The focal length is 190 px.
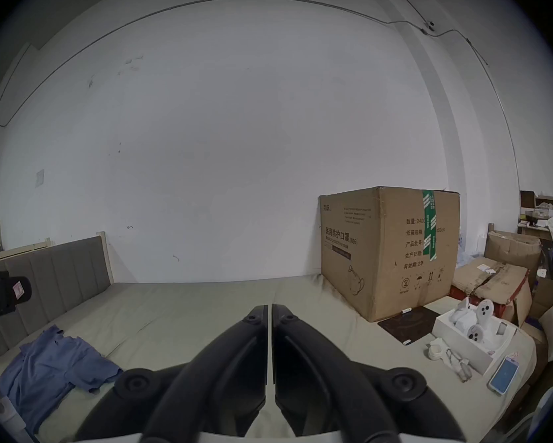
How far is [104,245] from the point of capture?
955 mm

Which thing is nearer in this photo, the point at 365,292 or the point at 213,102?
the point at 365,292

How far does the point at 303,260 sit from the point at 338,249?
0.326 meters

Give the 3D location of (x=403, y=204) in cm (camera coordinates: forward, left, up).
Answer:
(56.5, -44.5, 6.4)

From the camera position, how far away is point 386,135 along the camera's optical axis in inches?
46.95

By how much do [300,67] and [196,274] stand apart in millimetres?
1625

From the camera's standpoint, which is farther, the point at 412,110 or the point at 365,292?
the point at 412,110

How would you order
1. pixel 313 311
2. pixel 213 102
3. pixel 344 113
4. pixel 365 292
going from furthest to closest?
pixel 344 113
pixel 213 102
pixel 313 311
pixel 365 292

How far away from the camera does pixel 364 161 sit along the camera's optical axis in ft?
3.891

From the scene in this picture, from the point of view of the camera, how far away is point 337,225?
2.991 feet

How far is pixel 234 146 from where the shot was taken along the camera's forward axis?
107.5cm

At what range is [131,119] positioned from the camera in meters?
0.953

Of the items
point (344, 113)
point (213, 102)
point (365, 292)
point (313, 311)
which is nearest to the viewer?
point (365, 292)

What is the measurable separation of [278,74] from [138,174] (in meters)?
1.180

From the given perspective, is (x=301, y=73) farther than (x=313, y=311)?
Yes

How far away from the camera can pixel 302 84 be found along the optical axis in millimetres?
1094

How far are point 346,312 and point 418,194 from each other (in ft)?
1.774

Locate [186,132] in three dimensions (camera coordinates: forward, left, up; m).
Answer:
(1.027, 0.569, 0.572)

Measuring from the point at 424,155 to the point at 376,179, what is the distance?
64.4 cm

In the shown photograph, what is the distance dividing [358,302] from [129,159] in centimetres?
157.4

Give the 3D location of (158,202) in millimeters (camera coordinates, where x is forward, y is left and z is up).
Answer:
(1032, 742, 128)

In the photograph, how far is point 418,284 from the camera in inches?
23.41

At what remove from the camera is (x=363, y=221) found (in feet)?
2.189
